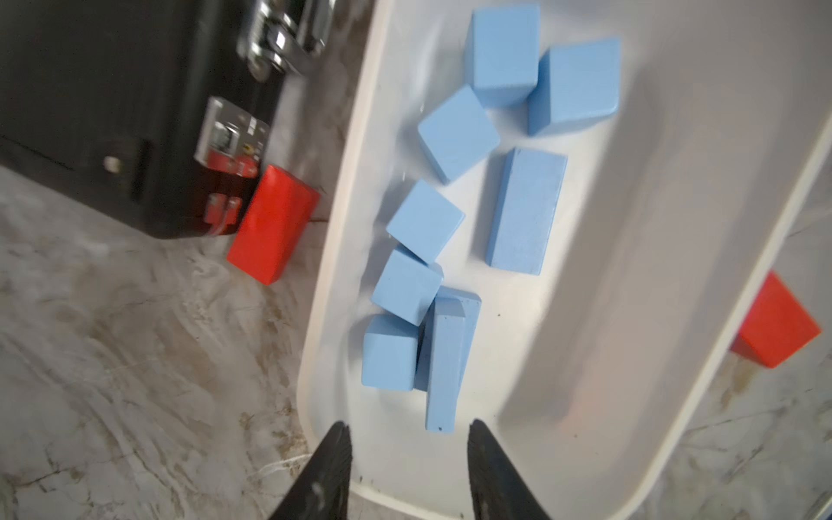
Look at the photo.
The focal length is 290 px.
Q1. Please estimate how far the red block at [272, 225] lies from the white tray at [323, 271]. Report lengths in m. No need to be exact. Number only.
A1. 0.07

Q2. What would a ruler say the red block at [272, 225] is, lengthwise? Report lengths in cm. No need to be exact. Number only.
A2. 6

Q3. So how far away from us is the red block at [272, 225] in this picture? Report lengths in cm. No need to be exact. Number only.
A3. 17

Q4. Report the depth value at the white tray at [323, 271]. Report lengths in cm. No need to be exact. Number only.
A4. 12

